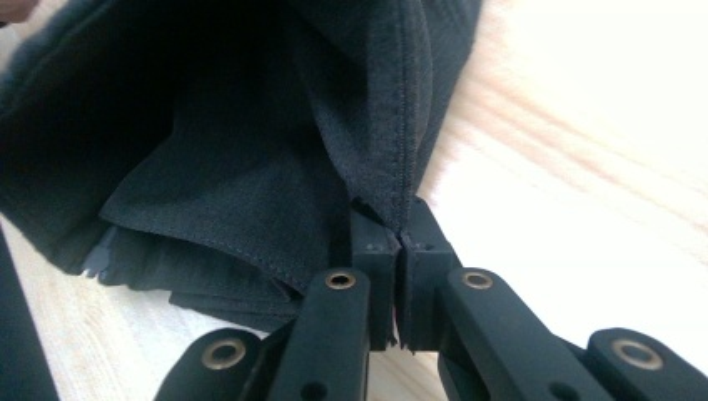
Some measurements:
<question>I want to know how far the black cloth at (234, 151) is from the surface at (560, 49). I need it in centimeters. No need to be exact. Return JSON.</question>
<answer>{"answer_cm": 16}</answer>
<question>What distance is the surface at (478, 279) from the camera at? I need it in centimeters. No need to be exact. Return JSON.</question>
<answer>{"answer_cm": 7}</answer>
<question>What's the depth to the black cloth at (234, 151)? I need it in centimeters. No need to be exact. Return JSON.</question>
<answer>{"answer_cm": 17}</answer>
<question>what's the real distance the surface at (179, 348) to the surface at (685, 40)
I need it in centimeters. No need to be exact. Return JSON.</question>
<answer>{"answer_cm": 25}</answer>
